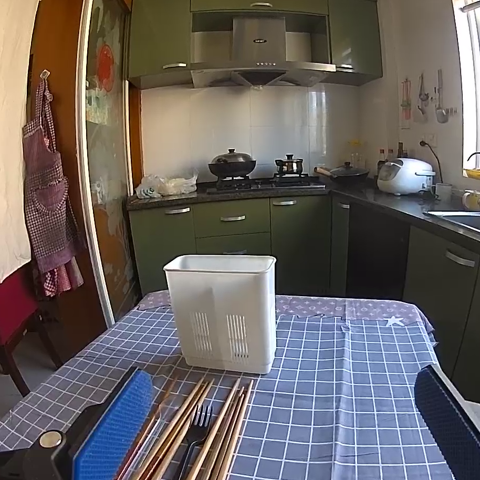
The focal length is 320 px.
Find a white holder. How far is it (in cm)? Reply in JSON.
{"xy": [225, 314], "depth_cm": 41.5}
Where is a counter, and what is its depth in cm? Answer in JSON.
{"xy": [444, 228], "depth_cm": 96.0}
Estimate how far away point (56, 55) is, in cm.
92.9
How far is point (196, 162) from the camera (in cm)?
223.1
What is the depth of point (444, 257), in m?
0.98
